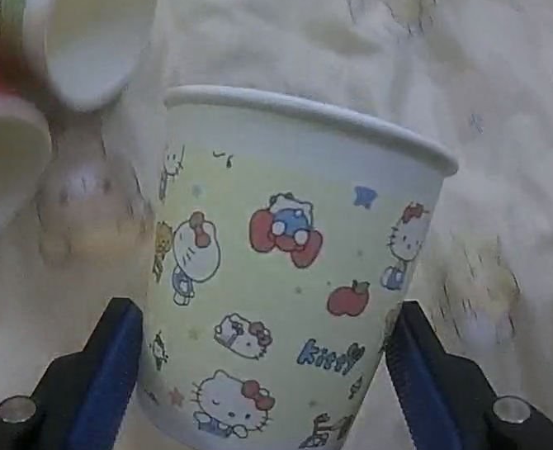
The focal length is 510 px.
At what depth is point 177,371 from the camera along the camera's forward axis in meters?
0.100

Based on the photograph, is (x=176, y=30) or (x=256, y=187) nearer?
(x=256, y=187)

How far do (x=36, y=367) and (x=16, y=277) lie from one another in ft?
0.124

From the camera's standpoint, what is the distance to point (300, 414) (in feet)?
0.321

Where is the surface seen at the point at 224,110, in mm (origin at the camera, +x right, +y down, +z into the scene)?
(-9, -21, 90)

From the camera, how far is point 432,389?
86 millimetres

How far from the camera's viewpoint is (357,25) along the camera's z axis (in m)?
0.242

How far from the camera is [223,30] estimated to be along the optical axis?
22.9 centimetres

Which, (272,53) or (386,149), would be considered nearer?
(386,149)

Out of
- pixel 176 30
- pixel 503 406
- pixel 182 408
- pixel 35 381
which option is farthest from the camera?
pixel 176 30

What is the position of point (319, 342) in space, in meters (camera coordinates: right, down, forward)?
(0.008, 0.022, 0.095)

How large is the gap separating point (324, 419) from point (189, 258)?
0.044m

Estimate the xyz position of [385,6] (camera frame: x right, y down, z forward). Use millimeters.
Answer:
(59, -114, 247)

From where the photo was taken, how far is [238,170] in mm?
90

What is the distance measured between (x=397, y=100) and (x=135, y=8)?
12.9 centimetres

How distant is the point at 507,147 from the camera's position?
0.781 feet

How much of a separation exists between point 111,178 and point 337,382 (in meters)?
0.141

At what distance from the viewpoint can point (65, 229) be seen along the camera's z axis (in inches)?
7.57

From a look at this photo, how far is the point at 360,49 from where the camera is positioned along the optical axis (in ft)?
0.785

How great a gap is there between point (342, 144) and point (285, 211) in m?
0.015

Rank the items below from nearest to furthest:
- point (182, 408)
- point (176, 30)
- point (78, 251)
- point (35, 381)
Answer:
point (182, 408) → point (35, 381) → point (78, 251) → point (176, 30)

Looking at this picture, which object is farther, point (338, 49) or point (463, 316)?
point (338, 49)

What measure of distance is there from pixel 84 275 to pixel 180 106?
11.5 centimetres
